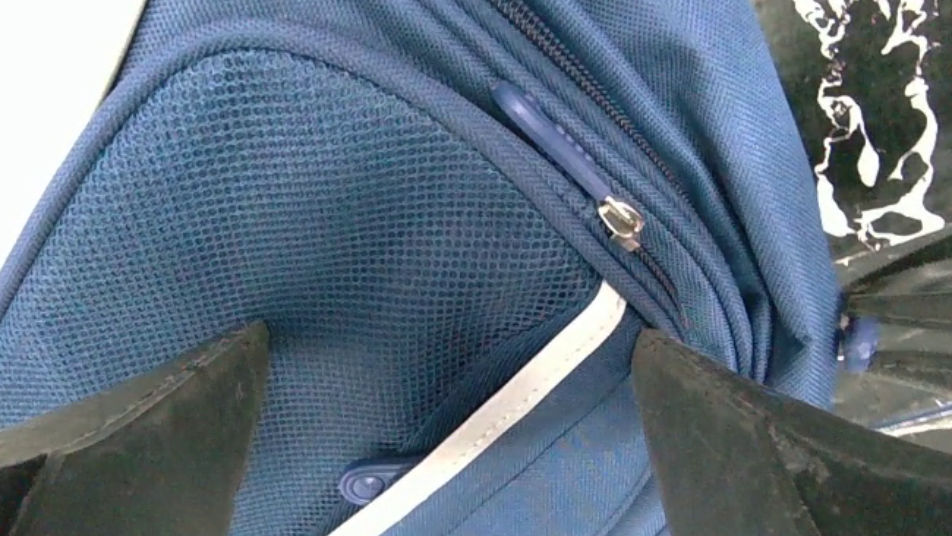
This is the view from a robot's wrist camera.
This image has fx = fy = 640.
- range to the bag @ (438,151) from gripper tips: 1.8in.
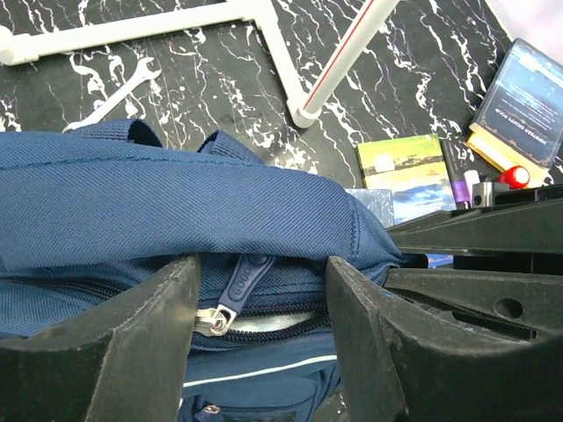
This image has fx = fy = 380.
- range to the bag @ (54,214) from gripper tips: 3.0in.
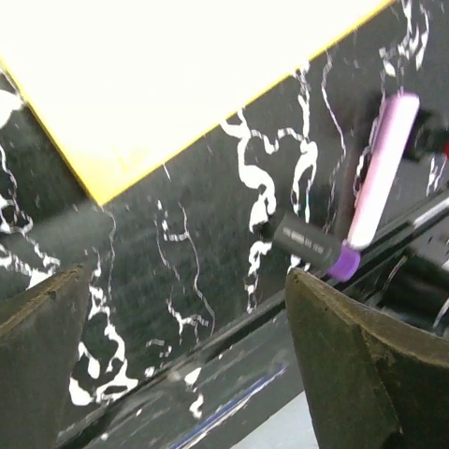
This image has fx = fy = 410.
- range to the yellow book @ (133,72) from gripper tips: 3.8in.
